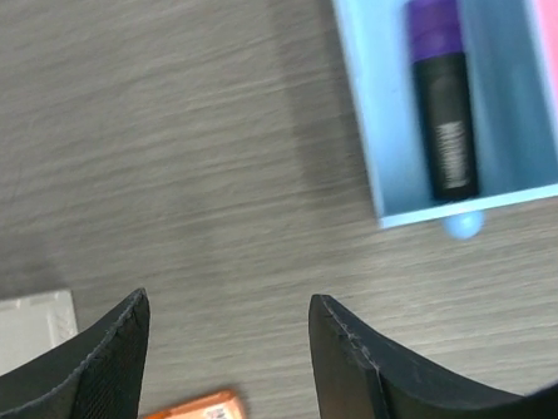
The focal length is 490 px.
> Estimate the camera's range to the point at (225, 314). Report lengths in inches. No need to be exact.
12 inches
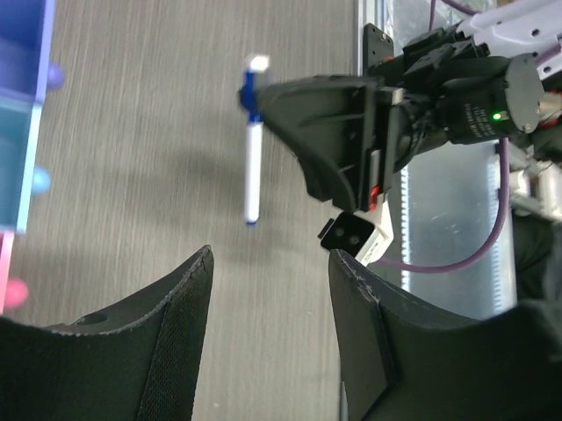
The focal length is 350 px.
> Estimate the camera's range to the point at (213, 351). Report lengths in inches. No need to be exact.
13 inches
